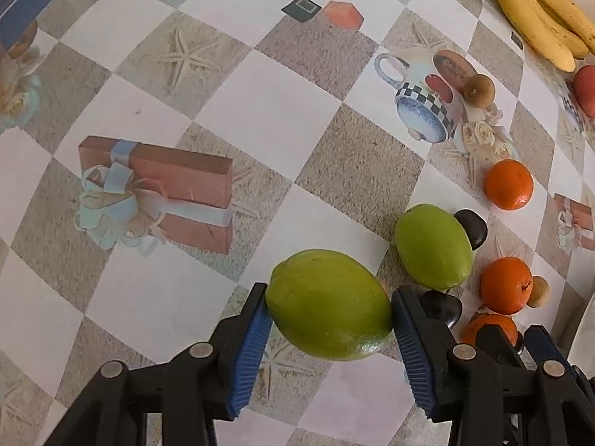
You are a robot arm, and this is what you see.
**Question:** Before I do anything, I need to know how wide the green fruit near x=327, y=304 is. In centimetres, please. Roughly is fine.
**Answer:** 4 cm.

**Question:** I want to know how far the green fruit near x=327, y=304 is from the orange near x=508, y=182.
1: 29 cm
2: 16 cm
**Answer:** 2

